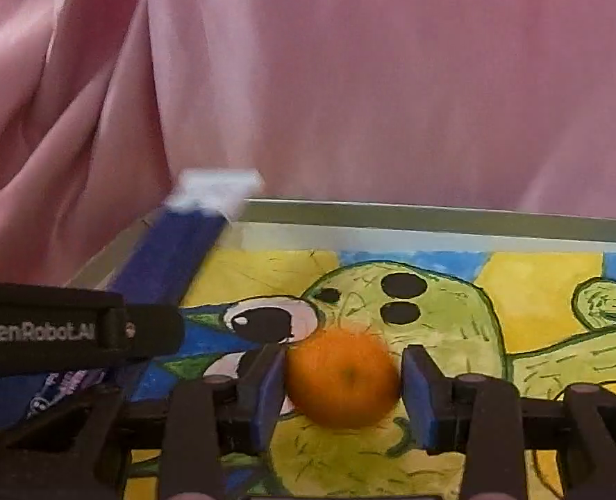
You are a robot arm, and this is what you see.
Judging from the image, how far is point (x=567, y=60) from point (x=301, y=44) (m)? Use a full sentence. In the real scene, point (x=567, y=60) and point (x=301, y=44) are separated by 0.132m, point to point.
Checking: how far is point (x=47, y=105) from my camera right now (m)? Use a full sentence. Point (x=47, y=105) has a depth from the camera of 0.256m.
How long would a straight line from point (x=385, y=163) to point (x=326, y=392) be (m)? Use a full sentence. The distance separating point (x=385, y=163) and point (x=326, y=392) is roughly 0.165m.
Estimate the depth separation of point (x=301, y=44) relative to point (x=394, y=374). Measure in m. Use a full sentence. The offset in depth of point (x=301, y=44) relative to point (x=394, y=374) is 0.106m.
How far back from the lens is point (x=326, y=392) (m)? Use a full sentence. Measured from the camera, point (x=326, y=392) is 0.121m away.
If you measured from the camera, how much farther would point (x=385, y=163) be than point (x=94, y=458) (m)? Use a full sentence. Point (x=385, y=163) sits deeper in the scene than point (x=94, y=458), by 0.195m.
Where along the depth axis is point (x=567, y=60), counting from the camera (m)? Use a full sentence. The distance between the lens and point (x=567, y=60) is 0.219m.
